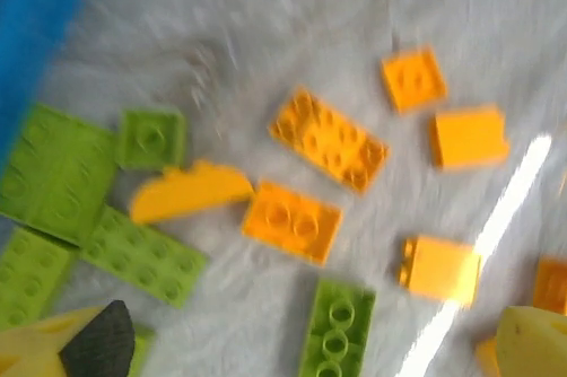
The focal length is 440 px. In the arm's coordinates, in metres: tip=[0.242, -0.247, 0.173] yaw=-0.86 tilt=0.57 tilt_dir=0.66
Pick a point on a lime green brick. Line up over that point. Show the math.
Lime green brick: at (333, 344)
Going straight down, the gripper lands at: (300, 262)
Gap right in the picture: about 0.017 m
Gap up in the picture: about -0.042 m
Picture right, in the arm's axes = (cos(yaw), sin(yaw)) = (cos(-0.86), sin(-0.86)) = (0.652, -0.758)
Picture up, in the arm's axes = (-sin(yaw), cos(yaw)) = (0.758, 0.652)
Move = gap right * picture right + gap up * picture up = 0.017 * (0.652, -0.758) + (-0.042) * (0.758, 0.652) = (-0.021, -0.040) m
Goal = tip + move = (0.242, -0.247) + (-0.021, -0.040) = (0.221, -0.287) m
Distance to move = sqrt((-0.021)^2 + (-0.040)^2) = 0.045 m
Lined up already (within 0.02 m)? 0.045 >= 0.02, so no
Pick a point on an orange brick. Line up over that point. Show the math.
Orange brick: at (293, 221)
Going straight down, the gripper lands at: (300, 262)
Gap right in the picture: about -0.004 m
Gap up in the picture: about 0.023 m
Picture right, in the arm's axes = (cos(yaw), sin(yaw)) = (cos(-0.86), sin(-0.86)) = (0.652, -0.758)
Picture up, in the arm's axes = (-sin(yaw), cos(yaw)) = (0.758, 0.652)
Move = gap right * picture right + gap up * picture up = -0.004 * (0.652, -0.758) + 0.023 * (0.758, 0.652) = (0.015, 0.018) m
Goal = tip + move = (0.242, -0.247) + (0.015, 0.018) = (0.257, -0.229) m
Distance to move = sqrt(0.015^2 + 0.018^2) = 0.023 m
Lined up already (within 0.02 m)? 0.023 >= 0.02, so no
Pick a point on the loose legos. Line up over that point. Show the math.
Loose legos: at (328, 140)
Going straight down, the gripper lands at: (300, 262)
Gap right in the picture: about 0.016 m
Gap up in the picture: about 0.067 m
Picture right, in the arm's axes = (cos(yaw), sin(yaw)) = (cos(-0.86), sin(-0.86)) = (0.652, -0.758)
Picture up, in the arm's axes = (-sin(yaw), cos(yaw)) = (0.758, 0.652)
Move = gap right * picture right + gap up * picture up = 0.016 * (0.652, -0.758) + 0.067 * (0.758, 0.652) = (0.061, 0.032) m
Goal = tip + move = (0.242, -0.247) + (0.061, 0.032) = (0.303, -0.215) m
Distance to move = sqrt(0.061^2 + 0.032^2) = 0.069 m
Lined up already (within 0.02 m)? 0.069 >= 0.02, so no
